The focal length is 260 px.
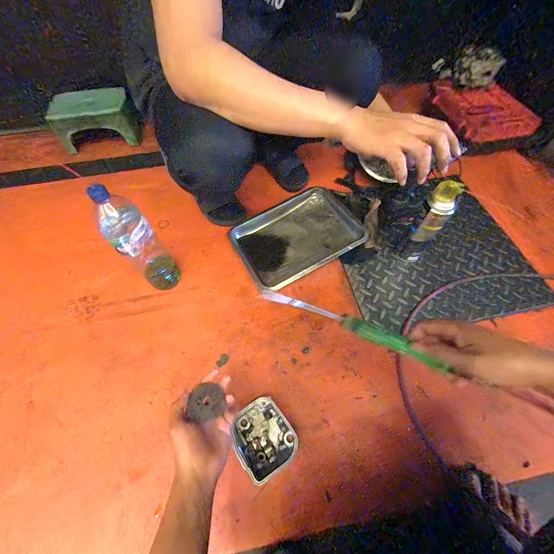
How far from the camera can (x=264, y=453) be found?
1.651 ft

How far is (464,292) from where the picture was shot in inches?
26.68

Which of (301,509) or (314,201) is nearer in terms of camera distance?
(301,509)

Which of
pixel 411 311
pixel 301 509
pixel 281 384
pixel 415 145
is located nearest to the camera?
pixel 415 145

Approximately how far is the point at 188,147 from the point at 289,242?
0.416 metres

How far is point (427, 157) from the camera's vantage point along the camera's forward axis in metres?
0.371

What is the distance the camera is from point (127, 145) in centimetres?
105.8

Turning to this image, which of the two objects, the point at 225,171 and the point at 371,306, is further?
the point at 225,171

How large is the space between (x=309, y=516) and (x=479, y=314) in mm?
594

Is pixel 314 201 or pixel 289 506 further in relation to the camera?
pixel 314 201

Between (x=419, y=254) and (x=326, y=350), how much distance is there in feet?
1.271

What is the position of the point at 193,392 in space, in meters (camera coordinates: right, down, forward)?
(-0.137, 0.190, 0.427)

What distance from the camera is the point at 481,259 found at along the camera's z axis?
28.57 inches

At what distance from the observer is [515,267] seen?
71.3 cm

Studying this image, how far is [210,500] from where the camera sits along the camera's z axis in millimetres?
334

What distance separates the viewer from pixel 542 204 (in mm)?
808

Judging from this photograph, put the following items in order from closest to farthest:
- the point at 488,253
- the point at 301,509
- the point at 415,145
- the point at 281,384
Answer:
the point at 415,145 → the point at 301,509 → the point at 281,384 → the point at 488,253

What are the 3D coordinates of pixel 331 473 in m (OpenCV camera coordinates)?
(0.103, 0.377, 0.497)

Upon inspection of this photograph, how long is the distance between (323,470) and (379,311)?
1.211 ft

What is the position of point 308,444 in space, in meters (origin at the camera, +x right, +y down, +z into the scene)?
(0.065, 0.343, 0.530)

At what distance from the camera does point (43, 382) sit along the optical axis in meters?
0.576

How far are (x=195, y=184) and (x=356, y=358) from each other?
681 mm

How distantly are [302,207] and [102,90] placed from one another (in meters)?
0.831
